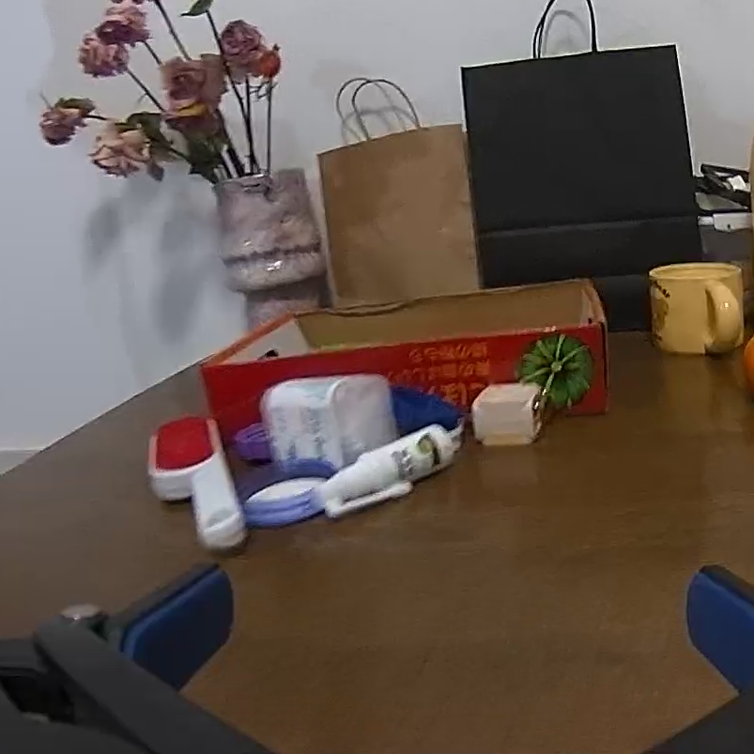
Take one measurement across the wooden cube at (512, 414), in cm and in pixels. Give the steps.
Physical size ~ 5.0 cm
Endpoints: (470, 414), (542, 414)
Size in pixels = 542 - 470 = 72 px
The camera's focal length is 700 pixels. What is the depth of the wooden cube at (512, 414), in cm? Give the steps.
Depth = focal length * physical size / size in pixels = 700 * 5.0 / 72 = 48.6 cm
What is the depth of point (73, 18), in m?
0.897
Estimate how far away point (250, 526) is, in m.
0.416
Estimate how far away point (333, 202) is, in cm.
88.5
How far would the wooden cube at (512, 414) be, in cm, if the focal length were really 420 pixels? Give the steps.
Depth = focal length * physical size / size in pixels = 420 * 5.0 / 72 = 29.2 cm
